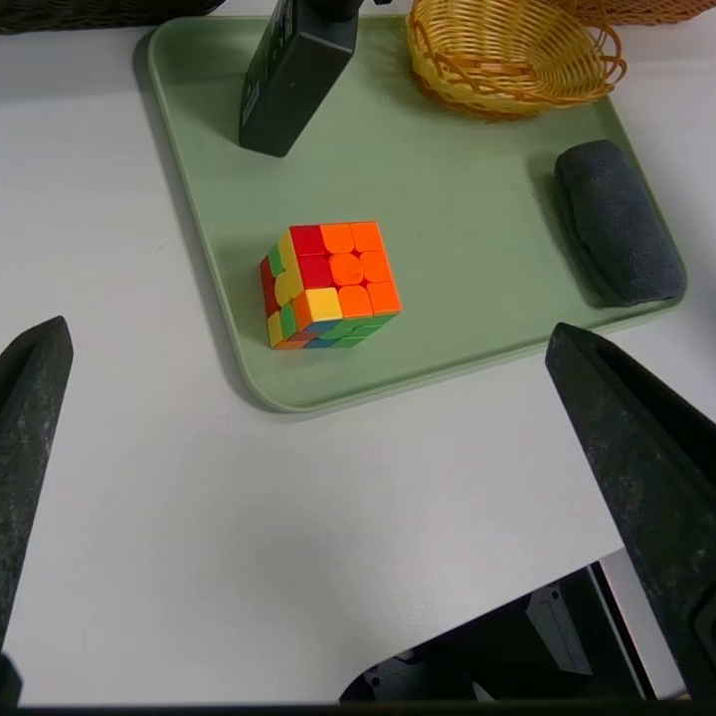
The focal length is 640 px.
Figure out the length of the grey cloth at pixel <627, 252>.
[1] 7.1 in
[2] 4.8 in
2
